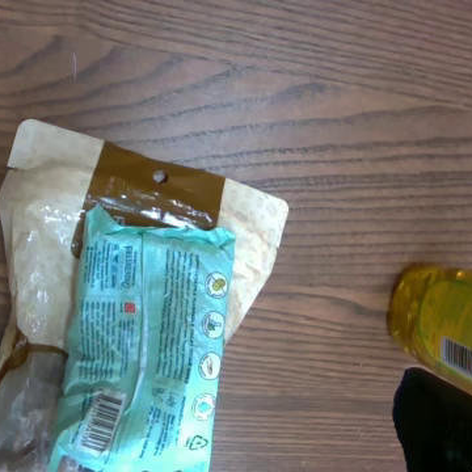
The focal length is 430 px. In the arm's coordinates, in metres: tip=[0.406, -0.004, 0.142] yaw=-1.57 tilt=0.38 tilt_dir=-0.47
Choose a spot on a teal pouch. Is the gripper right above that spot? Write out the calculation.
Teal pouch: at (152, 282)
Going straight down, the gripper lands at: (142, 281)
Offset right in the picture ~ 0.005 m
Offset up in the picture ~ -0.001 m
Picture right, in the arm's axes = (cos(yaw), sin(yaw)) = (cos(-1.57), sin(-1.57)) = (0.001, -1.000)
Picture up, in the arm's axes = (-sin(yaw), cos(yaw)) = (1.000, 0.001)
Move = offset right * picture right + offset up * picture up = 0.005 * (0.001, -1.000) + (-0.001) * (1.000, 0.001) = (-0.001, -0.005) m
Goal = tip + move = (0.406, -0.004) + (-0.001, -0.005) = (0.405, -0.009) m
Distance to move = sqrt((-0.001)**2 + (-0.005)**2) = 0.005 m
Lined up (within 0.02 m)? 0.005 < 0.02, so yes
